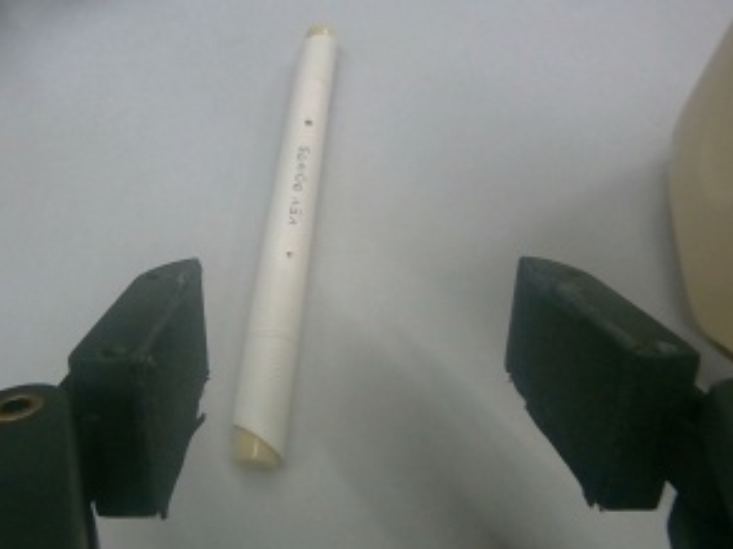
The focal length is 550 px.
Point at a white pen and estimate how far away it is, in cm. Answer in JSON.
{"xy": [273, 333], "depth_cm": 13.0}
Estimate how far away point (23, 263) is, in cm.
15.8
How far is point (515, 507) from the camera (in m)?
0.114
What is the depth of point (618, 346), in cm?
7.4
